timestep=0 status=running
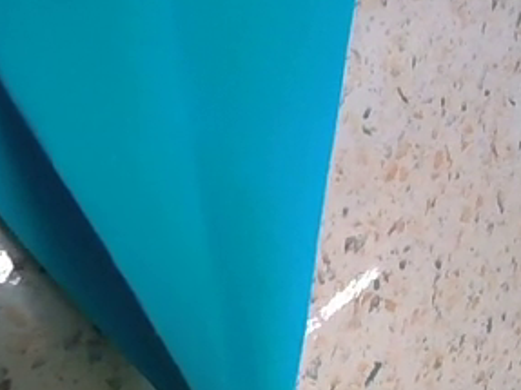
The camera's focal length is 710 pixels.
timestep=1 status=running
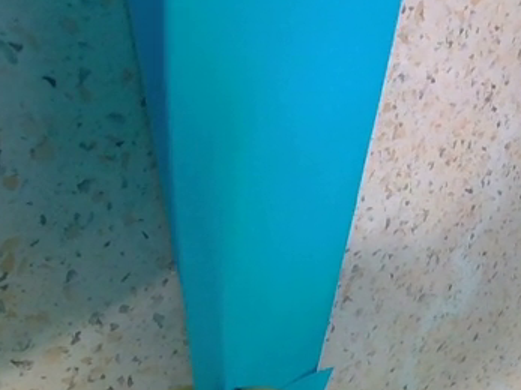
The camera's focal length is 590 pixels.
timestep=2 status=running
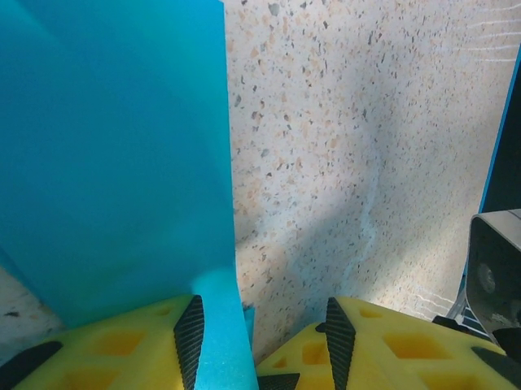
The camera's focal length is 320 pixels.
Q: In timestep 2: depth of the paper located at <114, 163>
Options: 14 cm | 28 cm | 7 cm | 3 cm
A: 7 cm
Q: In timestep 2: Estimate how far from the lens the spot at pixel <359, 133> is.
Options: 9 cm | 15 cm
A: 15 cm
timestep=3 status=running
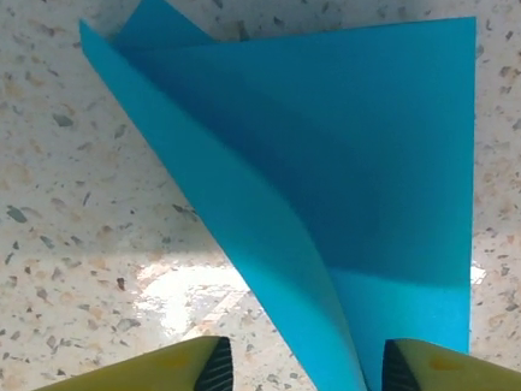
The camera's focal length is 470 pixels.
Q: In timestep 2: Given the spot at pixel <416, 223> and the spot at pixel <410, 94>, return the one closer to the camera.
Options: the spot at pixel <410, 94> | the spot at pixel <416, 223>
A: the spot at pixel <410, 94>
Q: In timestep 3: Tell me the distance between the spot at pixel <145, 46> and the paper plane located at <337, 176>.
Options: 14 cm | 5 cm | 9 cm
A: 5 cm
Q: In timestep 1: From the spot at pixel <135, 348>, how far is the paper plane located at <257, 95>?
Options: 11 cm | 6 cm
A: 6 cm
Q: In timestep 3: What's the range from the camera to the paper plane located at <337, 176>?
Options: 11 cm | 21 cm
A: 11 cm
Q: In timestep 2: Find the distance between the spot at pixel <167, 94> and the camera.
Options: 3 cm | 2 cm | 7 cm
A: 7 cm
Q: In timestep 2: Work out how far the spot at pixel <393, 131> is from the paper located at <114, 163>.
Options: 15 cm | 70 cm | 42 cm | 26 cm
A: 15 cm
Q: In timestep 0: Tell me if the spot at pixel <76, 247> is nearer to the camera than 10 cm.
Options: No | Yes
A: Yes
